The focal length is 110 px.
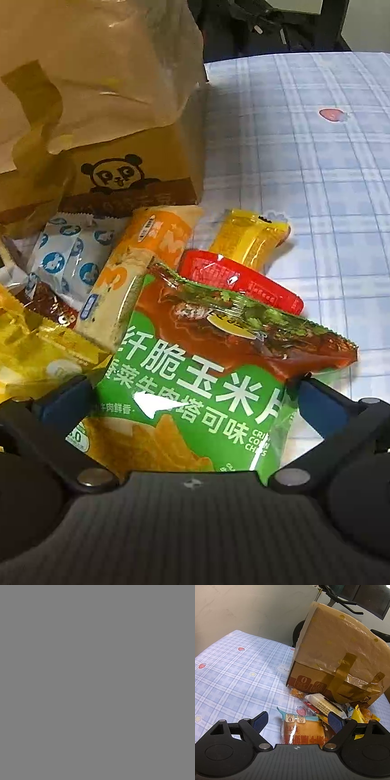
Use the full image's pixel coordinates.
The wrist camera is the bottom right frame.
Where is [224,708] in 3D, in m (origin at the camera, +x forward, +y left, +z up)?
(0.209, 0.150, -0.056)

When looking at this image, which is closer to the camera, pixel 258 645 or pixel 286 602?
pixel 258 645

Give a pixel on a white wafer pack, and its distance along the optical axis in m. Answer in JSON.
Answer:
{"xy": [324, 705], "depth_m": 0.261}

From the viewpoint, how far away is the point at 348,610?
1.077m

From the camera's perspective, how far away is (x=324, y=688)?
0.302 metres

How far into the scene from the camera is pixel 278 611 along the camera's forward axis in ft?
3.589

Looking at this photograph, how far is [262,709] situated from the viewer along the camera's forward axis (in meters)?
0.249

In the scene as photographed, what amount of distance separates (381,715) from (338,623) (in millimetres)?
413

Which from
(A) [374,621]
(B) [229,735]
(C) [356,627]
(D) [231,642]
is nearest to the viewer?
(B) [229,735]

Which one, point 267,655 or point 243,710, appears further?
point 267,655

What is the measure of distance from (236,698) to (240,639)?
350 millimetres

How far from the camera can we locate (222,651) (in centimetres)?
35.8

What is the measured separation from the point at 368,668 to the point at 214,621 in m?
1.136

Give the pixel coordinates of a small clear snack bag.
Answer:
(297, 693)

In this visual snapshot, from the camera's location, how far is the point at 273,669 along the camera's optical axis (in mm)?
386

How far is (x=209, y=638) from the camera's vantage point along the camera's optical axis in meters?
0.786

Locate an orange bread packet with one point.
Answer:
(303,729)

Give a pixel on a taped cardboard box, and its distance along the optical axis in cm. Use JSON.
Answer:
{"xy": [342, 648], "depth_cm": 21.6}

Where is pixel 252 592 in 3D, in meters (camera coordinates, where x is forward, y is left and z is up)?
(0.750, 0.394, 0.834)

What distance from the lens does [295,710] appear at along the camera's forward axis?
28.1 cm

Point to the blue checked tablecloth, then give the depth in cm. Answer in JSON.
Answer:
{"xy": [232, 675], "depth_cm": 30.2}

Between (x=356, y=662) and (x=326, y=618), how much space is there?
0.126 metres
